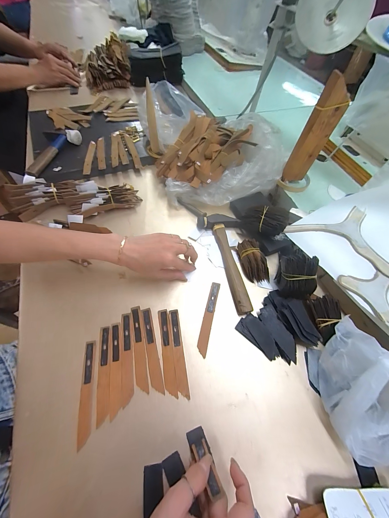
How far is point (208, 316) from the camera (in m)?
0.348
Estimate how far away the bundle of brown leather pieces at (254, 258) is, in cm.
39.6
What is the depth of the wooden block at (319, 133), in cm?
41.3
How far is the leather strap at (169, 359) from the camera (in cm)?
32.0
